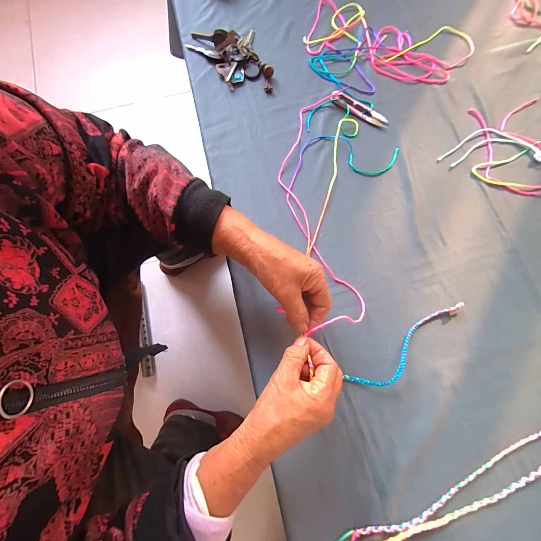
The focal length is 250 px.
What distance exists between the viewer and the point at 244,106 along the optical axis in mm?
419

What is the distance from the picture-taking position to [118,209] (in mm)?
287

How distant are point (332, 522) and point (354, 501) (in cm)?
3.5

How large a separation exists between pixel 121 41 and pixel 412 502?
169.8 centimetres

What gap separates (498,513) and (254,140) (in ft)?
1.96

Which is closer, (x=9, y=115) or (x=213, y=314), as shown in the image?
(x=9, y=115)

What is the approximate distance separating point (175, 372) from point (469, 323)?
0.72 meters

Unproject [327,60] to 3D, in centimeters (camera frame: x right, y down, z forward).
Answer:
(10.0, -36.6, 44.1)

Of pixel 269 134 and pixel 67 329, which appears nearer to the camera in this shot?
pixel 67 329

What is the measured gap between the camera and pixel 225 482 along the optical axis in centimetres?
22.5

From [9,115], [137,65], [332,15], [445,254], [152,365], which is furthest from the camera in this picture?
[137,65]

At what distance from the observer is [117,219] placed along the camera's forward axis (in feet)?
0.98

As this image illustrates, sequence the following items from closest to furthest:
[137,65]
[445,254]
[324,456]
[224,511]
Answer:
[224,511] → [324,456] → [445,254] → [137,65]

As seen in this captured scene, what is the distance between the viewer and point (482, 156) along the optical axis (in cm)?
40.4

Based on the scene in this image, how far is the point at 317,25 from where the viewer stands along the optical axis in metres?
0.46

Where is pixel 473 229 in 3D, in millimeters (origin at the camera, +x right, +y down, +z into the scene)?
(304, -61, 378)

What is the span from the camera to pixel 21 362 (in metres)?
0.18

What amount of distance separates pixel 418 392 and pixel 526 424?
14.1 cm

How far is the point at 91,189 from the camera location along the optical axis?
0.25 meters

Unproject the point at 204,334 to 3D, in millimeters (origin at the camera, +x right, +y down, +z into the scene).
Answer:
(-200, 193, 764)

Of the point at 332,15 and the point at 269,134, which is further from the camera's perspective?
the point at 332,15

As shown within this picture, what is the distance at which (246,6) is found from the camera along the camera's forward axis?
0.47 m

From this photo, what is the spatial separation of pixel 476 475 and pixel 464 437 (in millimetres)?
45
